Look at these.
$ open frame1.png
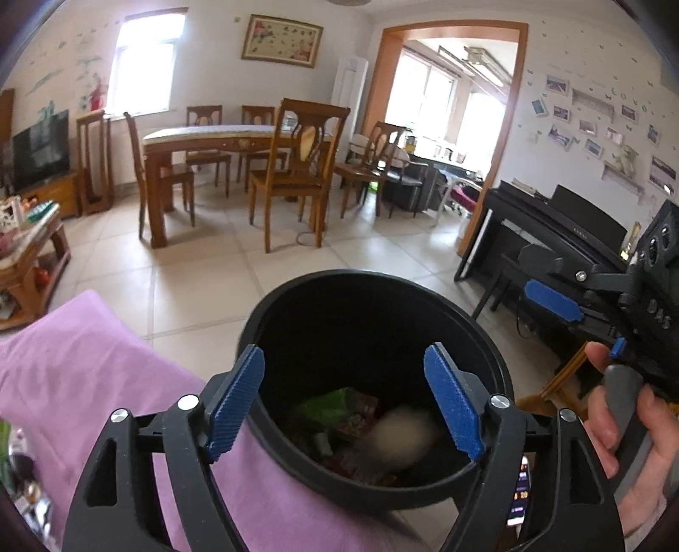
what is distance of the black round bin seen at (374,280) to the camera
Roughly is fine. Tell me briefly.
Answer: Its depth is about 0.3 meters.
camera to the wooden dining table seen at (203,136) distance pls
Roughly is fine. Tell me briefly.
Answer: The depth is 1.3 meters.
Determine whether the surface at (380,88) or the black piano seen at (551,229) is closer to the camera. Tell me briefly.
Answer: The black piano seen at (551,229), I think.
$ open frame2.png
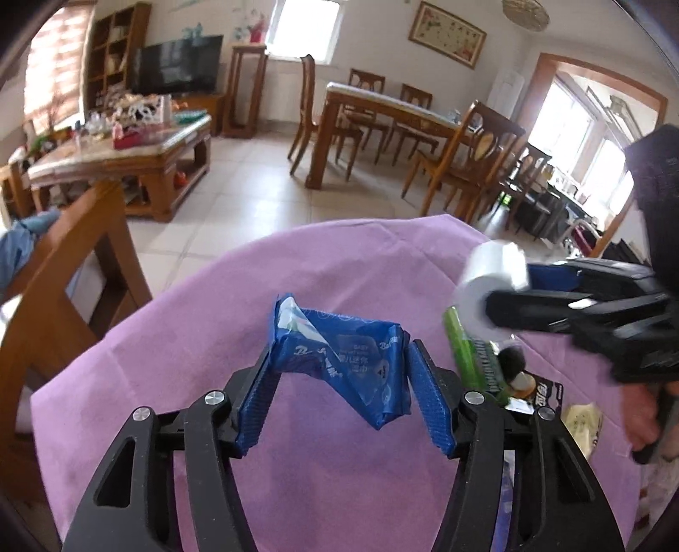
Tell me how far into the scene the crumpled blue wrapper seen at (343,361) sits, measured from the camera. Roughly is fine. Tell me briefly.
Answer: 0.1 meters.
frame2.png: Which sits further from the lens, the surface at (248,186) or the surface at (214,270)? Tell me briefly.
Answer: Looks like the surface at (248,186).
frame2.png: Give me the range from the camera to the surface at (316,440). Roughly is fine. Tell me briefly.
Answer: The camera is 0.1 meters from the surface at (316,440).
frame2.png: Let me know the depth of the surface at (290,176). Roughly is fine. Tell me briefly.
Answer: It's roughly 2.0 meters from the lens.
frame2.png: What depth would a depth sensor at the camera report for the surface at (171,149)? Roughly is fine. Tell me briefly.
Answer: That's 1.1 meters.
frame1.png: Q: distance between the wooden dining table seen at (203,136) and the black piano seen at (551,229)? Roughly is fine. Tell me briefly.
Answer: About 2.1 meters.
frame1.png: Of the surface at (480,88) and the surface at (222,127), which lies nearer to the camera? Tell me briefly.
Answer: The surface at (222,127) sits closer.
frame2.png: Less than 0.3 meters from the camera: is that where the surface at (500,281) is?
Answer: Yes.
